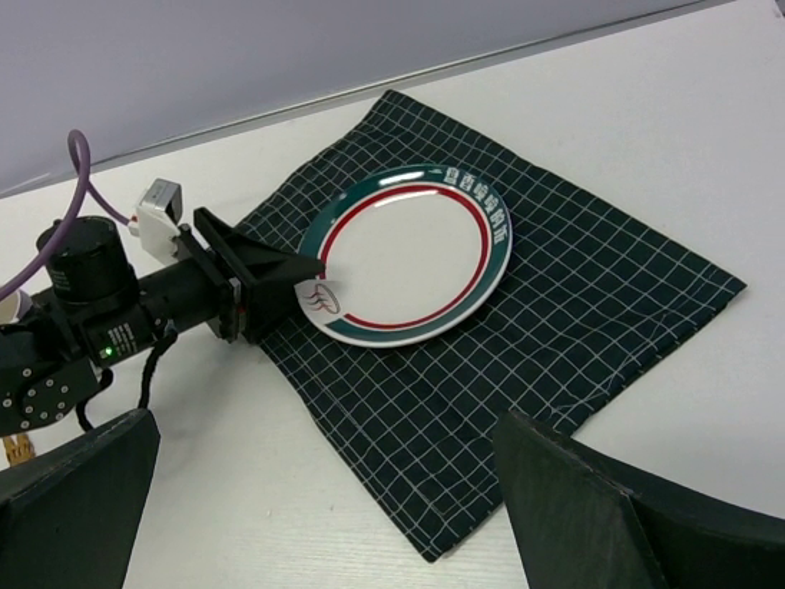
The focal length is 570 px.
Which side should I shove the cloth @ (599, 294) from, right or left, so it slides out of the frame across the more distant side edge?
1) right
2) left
1)
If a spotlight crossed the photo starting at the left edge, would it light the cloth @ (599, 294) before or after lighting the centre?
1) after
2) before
1)
